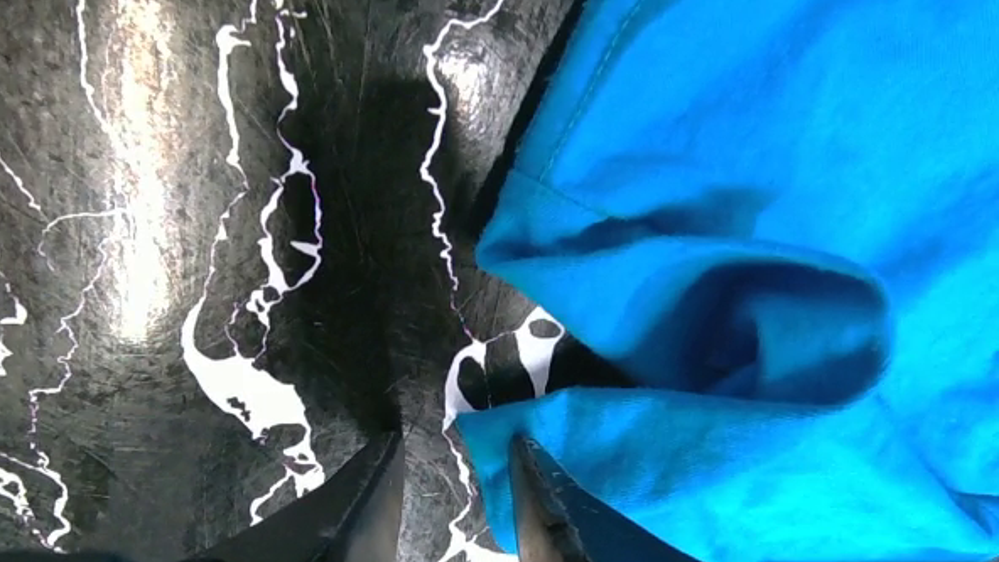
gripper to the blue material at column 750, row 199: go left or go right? Looks like right.
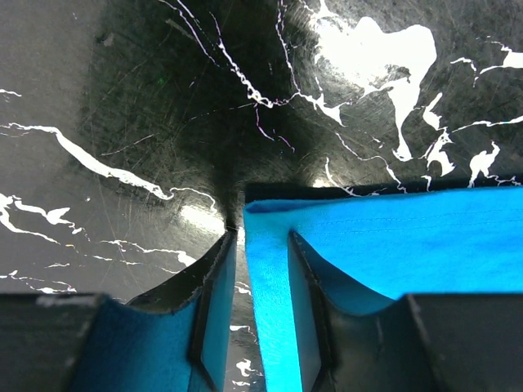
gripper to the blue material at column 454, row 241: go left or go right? Looks like right.
